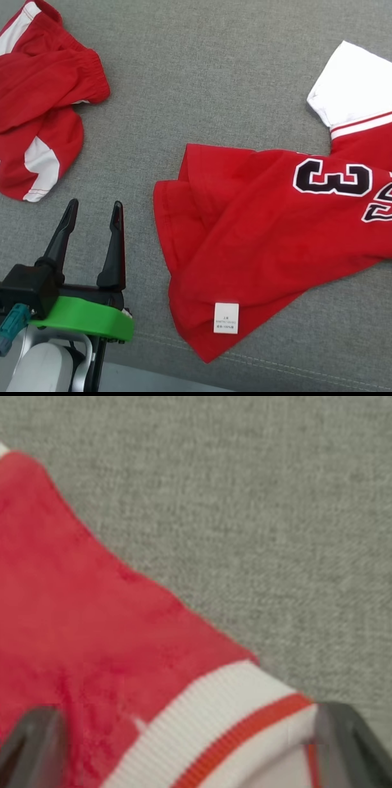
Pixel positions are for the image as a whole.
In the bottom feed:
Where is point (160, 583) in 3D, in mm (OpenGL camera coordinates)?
(-7, 1, -124)

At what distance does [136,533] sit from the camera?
13.1cm

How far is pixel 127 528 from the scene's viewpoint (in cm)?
13.1

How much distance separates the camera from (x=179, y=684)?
0.10 m

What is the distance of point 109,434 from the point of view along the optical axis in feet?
0.48

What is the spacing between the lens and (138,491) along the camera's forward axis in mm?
137

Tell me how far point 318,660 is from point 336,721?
22 millimetres

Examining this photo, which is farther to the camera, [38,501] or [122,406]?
[122,406]

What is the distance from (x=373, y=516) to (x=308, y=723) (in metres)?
0.05

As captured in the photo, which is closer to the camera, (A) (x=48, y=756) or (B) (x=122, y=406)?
(A) (x=48, y=756)

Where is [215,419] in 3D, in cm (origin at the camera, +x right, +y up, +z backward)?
(0.4, 3.9, -14.9)

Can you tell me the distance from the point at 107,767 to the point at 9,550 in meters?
0.05

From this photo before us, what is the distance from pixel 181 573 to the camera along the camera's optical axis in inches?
4.96

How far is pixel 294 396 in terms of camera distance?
154 mm

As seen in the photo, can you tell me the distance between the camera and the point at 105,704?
102 mm

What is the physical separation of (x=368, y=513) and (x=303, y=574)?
21mm
